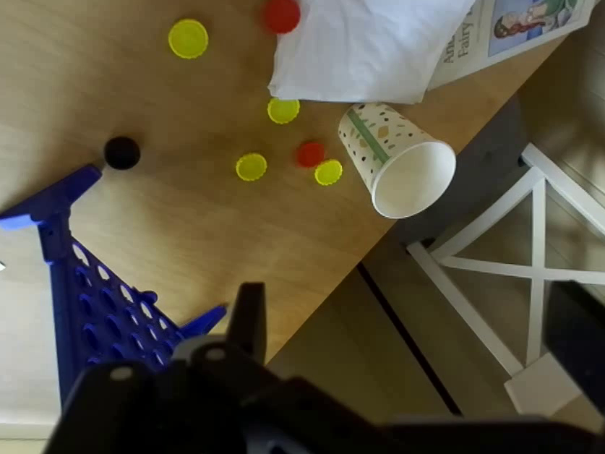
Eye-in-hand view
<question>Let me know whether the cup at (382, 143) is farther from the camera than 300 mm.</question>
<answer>Yes</answer>
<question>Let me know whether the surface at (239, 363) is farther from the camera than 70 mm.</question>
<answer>Yes</answer>
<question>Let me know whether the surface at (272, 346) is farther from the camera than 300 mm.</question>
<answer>Yes</answer>
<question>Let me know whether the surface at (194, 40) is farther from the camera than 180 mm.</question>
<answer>Yes</answer>
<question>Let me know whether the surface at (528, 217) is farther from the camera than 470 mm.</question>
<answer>Yes</answer>
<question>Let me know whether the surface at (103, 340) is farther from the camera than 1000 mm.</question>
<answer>No</answer>
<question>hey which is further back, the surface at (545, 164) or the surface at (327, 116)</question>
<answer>surface at (545, 164)</answer>
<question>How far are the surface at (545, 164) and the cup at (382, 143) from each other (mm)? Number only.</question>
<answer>800</answer>
